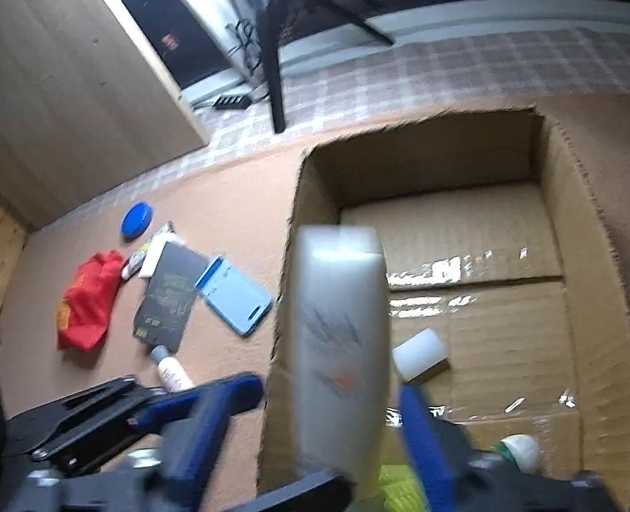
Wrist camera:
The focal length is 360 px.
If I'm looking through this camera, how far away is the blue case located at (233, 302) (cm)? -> Approximately 28.4 centimeters.
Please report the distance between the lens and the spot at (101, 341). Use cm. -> Approximately 35.0 centimeters.
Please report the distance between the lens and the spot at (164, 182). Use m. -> Approximately 0.451 meters.
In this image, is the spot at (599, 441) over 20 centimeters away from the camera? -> No.
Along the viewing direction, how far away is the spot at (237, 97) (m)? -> Approximately 0.460 meters.
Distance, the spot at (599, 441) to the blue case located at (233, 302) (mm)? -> Approximately 268 millimeters.
